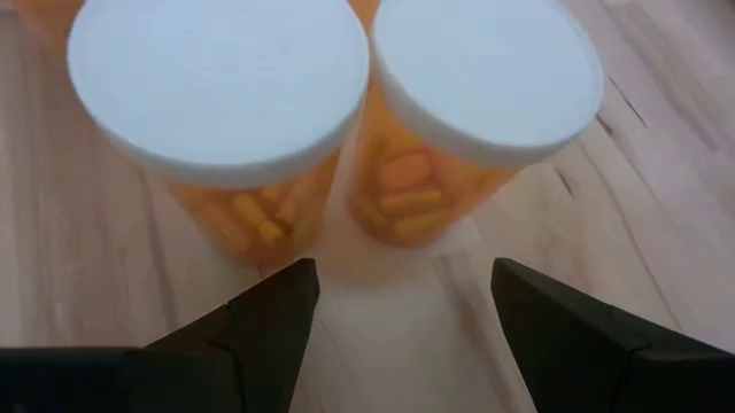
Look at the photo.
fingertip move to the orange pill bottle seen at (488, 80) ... 1.0 centimetres right, then 5.4 centimetres up, then 2.9 centimetres back
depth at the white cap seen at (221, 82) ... 5.3 centimetres
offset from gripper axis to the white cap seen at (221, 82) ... 3.1 centimetres left, then 5.4 centimetres up
